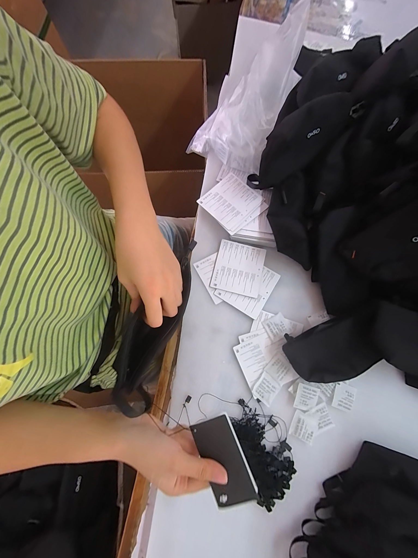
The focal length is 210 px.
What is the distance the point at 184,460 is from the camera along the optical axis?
235 mm

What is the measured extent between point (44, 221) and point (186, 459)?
0.291 meters

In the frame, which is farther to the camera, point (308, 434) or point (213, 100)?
point (213, 100)

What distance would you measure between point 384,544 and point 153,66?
4.705 feet

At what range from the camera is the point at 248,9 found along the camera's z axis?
599 millimetres

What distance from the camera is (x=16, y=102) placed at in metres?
0.181

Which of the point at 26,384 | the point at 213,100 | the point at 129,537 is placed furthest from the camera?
the point at 213,100

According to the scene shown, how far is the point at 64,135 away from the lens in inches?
9.51

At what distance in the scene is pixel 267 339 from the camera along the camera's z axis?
0.378 m

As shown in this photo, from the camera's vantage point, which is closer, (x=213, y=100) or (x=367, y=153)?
(x=367, y=153)

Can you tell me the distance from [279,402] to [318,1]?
107.0 centimetres

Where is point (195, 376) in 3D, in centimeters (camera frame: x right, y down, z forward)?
(-2.4, 16.8, 36.3)

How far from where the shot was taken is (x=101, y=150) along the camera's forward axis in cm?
28.3

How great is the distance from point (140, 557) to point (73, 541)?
226mm

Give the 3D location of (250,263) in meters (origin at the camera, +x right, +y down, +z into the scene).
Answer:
(0.080, -0.029, 0.410)

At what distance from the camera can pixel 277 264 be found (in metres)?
0.413

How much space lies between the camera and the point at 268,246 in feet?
1.359

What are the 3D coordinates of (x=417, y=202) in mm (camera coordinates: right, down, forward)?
(301, -111, 304)

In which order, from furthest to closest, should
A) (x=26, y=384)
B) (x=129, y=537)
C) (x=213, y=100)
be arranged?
1. (x=213, y=100)
2. (x=129, y=537)
3. (x=26, y=384)

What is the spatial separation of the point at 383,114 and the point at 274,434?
56.5cm

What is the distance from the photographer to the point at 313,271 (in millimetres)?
390

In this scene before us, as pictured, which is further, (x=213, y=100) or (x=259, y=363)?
(x=213, y=100)

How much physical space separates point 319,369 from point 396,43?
0.600 m
